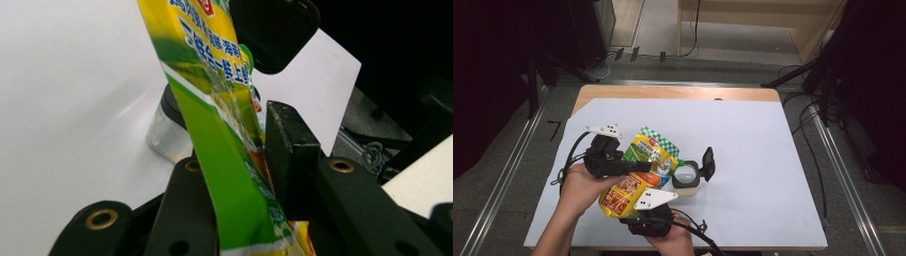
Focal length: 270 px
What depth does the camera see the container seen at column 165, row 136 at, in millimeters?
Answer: 243 mm
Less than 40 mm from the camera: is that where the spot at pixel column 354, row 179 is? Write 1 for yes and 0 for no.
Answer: 0
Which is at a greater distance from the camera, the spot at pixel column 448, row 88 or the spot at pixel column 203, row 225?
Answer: The spot at pixel column 448, row 88
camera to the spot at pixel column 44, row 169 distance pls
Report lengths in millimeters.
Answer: 223 mm
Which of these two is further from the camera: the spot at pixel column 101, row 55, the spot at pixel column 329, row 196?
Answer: The spot at pixel column 101, row 55
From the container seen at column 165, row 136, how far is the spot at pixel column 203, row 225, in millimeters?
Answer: 190 mm
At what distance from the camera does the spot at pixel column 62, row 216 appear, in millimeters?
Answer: 214 mm
